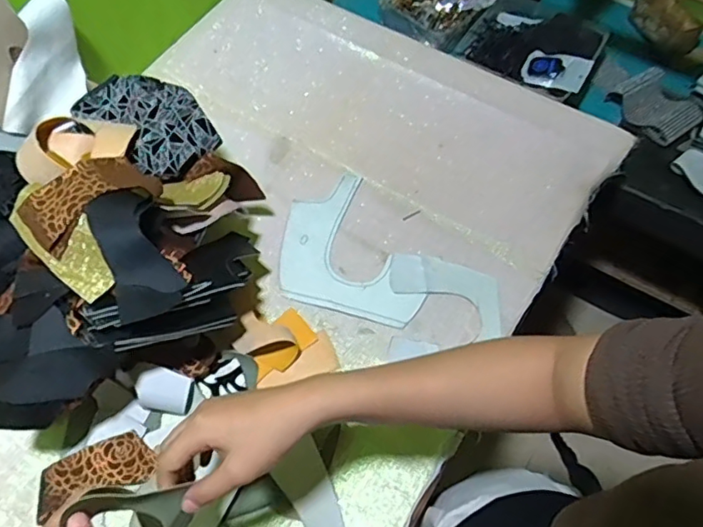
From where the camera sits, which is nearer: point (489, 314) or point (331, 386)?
point (331, 386)

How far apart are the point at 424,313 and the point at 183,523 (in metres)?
0.330

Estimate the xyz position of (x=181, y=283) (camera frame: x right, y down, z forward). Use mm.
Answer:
(-148, 18, 495)

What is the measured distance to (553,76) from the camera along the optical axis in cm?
86.4

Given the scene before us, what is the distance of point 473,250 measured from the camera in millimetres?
673

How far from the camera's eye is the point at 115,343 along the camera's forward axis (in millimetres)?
485

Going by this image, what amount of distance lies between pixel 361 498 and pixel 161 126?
16.04 inches

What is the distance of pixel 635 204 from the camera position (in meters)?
0.835

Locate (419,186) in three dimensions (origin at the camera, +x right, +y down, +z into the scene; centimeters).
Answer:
(8.6, -9.7, 72.3)

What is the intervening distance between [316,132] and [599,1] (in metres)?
0.665

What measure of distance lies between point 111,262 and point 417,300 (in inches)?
12.63

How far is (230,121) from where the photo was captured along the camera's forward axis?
754 mm

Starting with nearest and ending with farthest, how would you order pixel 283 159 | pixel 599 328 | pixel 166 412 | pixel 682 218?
pixel 166 412 → pixel 283 159 → pixel 682 218 → pixel 599 328

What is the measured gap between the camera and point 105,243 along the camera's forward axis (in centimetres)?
48.3

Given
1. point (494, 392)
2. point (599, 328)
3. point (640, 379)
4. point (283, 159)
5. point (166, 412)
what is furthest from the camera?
point (599, 328)

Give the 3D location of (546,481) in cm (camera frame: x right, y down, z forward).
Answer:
(17.5, 19.6, 51.3)

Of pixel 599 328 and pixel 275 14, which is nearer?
pixel 275 14

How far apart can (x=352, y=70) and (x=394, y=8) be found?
240 mm

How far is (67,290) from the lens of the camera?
19.41 inches

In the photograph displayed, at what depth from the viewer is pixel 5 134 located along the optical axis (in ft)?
1.925

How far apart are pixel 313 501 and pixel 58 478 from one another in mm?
244

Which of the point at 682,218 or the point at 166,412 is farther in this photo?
the point at 682,218

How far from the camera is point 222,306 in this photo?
21.27 inches
